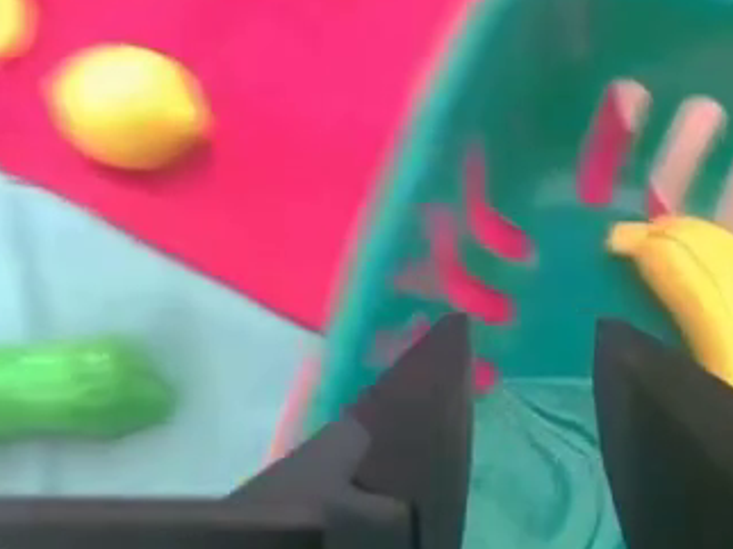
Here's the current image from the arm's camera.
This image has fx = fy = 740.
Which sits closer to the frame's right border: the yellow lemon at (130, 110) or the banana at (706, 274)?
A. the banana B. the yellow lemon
A.
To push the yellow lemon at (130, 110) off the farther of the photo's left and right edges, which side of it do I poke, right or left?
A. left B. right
A.
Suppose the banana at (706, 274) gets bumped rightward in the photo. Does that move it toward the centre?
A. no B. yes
A.
